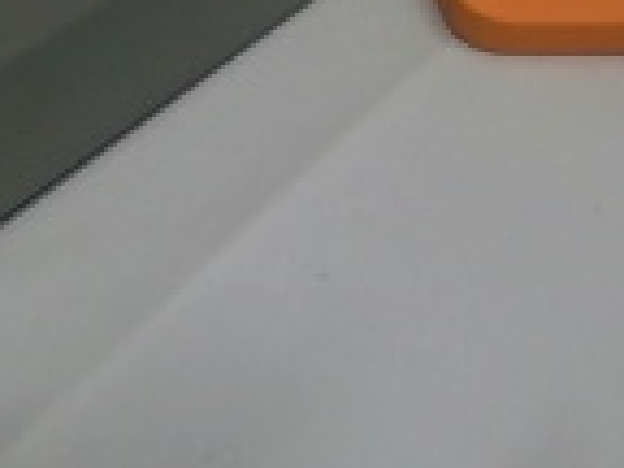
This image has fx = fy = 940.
How far does the camera sit from pixel (x=305, y=49)? Use a full sentence.
Answer:
Pixel (x=305, y=49) sits 265 mm from the camera.
Depth reading at pixel (x=36, y=201)? Use a full sentence.
Answer:
The camera is separated from pixel (x=36, y=201) by 211 mm.
what is distance of pixel (x=149, y=314) to the camera
Use a full sentence.
Answer:
Pixel (x=149, y=314) sits 192 mm from the camera.
Which is further off, pixel (x=552, y=153) or pixel (x=145, y=348)? Use a full sentence.
Answer:
Comparing pixel (x=552, y=153) with pixel (x=145, y=348), the object at greater depth is pixel (x=552, y=153).
Measure pixel (x=305, y=49) to pixel (x=36, y=201), straight line. Use a full sentence.
Answer:
From pixel (x=305, y=49) to pixel (x=36, y=201) it is 92 mm.
Is pixel (x=309, y=67) less than 600 mm out from the lens? Answer yes or no.
Answer:
Yes.
How far does pixel (x=231, y=32) lie from the point of view of this shot? Use a full sentence.
Answer:
From the viewpoint of this photo, pixel (x=231, y=32) is 252 mm away.
